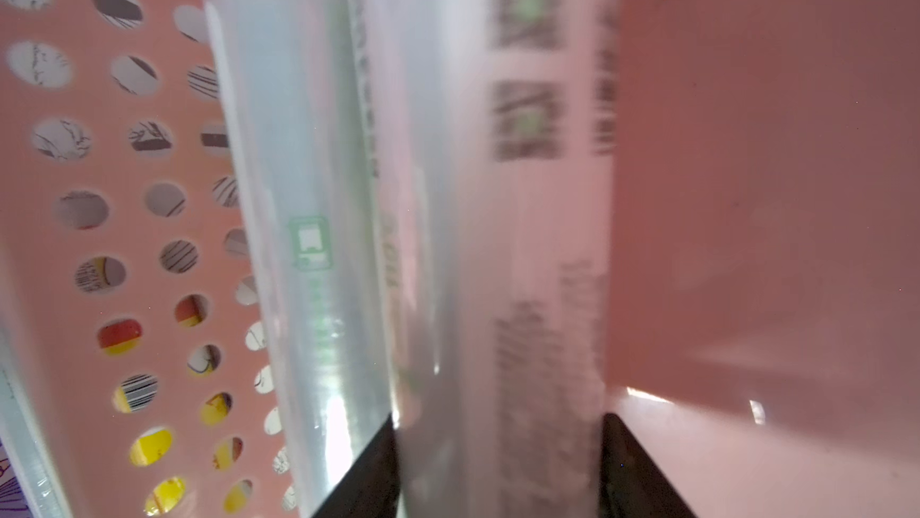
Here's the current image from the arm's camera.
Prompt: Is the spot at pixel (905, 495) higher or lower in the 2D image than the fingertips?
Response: In the 2D image, the spot at pixel (905, 495) appears lower than the fingertips.

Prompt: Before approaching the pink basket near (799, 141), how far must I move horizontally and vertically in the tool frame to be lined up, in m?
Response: Aligning the claw with the pink basket near (799, 141) in the gripper's frame takes 0.066 m to the right and 0.069 m up.

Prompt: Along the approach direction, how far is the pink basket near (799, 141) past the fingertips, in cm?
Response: 1.8 cm from the fingertips.

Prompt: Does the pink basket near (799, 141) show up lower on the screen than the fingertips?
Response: No.

